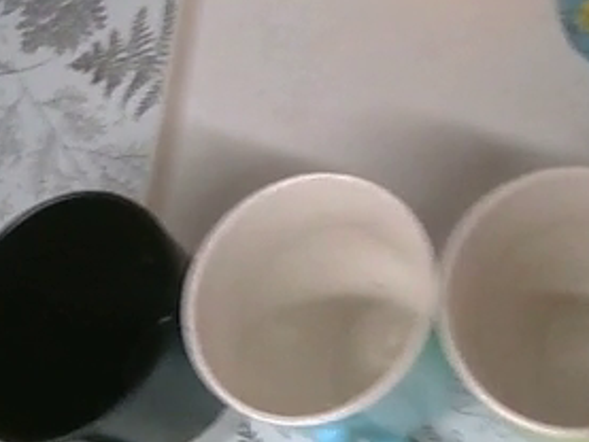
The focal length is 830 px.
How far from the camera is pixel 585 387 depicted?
31.7 centimetres

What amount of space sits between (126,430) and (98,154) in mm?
203

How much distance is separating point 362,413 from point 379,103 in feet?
0.64

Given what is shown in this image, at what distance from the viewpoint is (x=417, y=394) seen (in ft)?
0.88

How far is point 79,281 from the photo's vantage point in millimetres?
338

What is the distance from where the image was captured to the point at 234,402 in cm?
25.6

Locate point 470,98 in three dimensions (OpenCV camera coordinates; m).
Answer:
(0.084, -0.058, 0.386)

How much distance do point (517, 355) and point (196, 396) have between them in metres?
0.12

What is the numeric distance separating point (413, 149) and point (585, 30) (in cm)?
9.5

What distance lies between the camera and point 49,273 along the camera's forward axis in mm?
332

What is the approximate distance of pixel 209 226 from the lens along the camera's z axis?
0.41 meters

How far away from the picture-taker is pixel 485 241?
0.856 feet

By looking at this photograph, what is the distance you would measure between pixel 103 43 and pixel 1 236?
0.657 ft

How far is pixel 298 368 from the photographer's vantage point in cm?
33.4

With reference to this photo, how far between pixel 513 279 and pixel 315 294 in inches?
3.33

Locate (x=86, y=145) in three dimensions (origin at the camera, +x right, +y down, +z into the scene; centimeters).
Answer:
(-10.9, -4.0, 46.0)

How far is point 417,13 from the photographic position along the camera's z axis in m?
0.42

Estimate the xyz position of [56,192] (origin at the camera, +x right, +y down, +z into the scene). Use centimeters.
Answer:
(-12.2, -1.5, 45.4)
